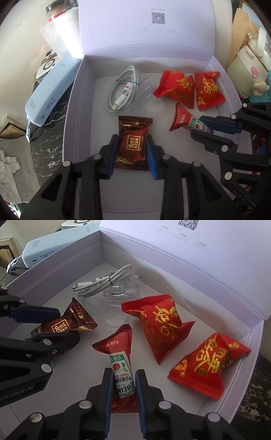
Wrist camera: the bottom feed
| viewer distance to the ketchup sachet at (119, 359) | 11.8 cm |
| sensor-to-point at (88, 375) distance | 14.4 cm |
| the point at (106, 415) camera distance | 6.9 cm |
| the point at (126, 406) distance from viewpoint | 10.6 cm |
